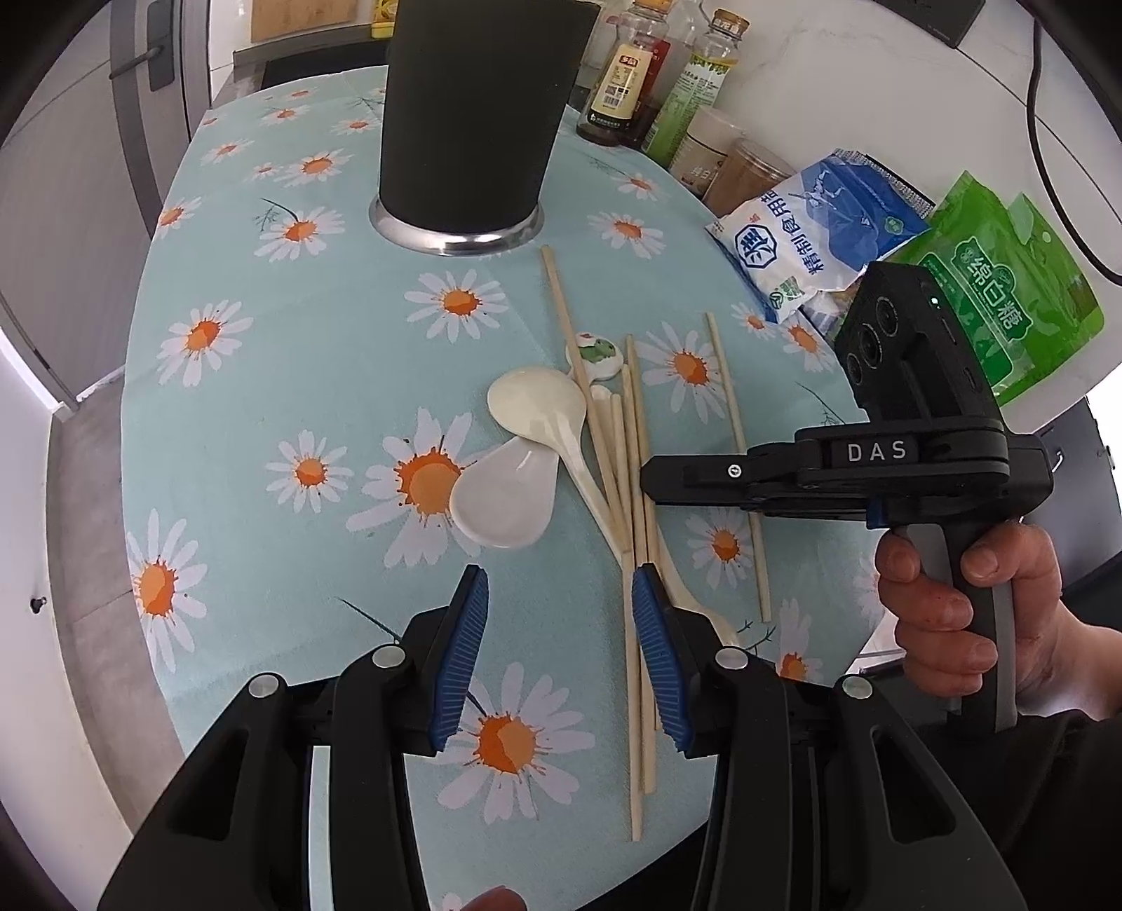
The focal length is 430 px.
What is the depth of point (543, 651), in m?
0.153
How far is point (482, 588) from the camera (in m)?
0.115
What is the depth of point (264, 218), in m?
0.211
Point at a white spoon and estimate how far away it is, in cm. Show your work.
Position in the image: (504, 495)
Edge pixels: (455, 483), (554, 500)
Span in the image = sqrt((554 - 455)^2 + (500 - 483)^2) = 100 px
True span ≈ 3.9 cm
Depth = focal length * true span / span in the image = 430 * 3.9 / 100 = 16.8 cm
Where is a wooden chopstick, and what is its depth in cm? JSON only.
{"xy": [602, 450], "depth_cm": 19.4}
